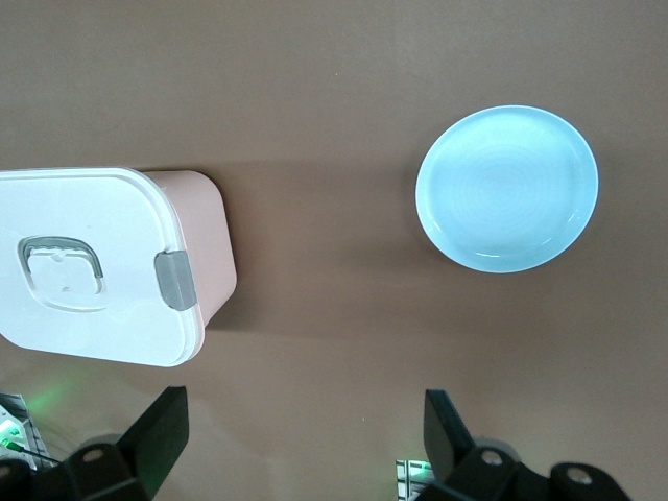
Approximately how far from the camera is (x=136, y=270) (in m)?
0.44

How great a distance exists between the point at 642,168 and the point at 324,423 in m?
0.55

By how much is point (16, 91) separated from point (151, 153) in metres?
0.23

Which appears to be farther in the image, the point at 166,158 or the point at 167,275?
the point at 166,158

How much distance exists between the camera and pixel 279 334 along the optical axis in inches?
24.20

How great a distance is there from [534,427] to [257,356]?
417 millimetres

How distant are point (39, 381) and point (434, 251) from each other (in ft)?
2.85

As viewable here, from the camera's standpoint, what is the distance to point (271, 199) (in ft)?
1.75

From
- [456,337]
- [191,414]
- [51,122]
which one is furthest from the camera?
[191,414]

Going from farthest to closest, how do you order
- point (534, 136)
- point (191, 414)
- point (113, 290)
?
point (191, 414)
point (113, 290)
point (534, 136)

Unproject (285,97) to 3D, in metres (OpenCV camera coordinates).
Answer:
(-0.061, -0.184, 0.480)

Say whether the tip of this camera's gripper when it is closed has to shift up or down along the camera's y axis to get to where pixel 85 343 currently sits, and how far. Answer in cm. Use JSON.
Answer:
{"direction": "down", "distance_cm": 5.6}

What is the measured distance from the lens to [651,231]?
0.42 m

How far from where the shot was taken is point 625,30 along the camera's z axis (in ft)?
1.21

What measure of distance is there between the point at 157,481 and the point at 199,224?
0.38 metres

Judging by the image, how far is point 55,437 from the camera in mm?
908

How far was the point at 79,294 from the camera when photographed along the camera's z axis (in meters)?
0.48

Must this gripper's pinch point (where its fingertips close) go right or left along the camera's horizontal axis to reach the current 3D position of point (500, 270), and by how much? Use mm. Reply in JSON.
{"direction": "right", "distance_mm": 200}

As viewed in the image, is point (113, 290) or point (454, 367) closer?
point (113, 290)

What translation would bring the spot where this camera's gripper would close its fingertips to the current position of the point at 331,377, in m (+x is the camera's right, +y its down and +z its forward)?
(0.003, 0.132, 0.454)

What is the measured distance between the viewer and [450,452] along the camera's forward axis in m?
0.12

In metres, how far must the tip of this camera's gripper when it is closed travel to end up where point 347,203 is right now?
0.36

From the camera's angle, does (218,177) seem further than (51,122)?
No

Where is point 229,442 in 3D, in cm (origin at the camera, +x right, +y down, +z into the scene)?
(-19.9, 35.1, 74.2)

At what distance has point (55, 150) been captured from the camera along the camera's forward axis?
0.61 meters

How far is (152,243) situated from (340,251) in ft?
0.75

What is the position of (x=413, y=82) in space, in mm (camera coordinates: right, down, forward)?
(83, -183, 436)
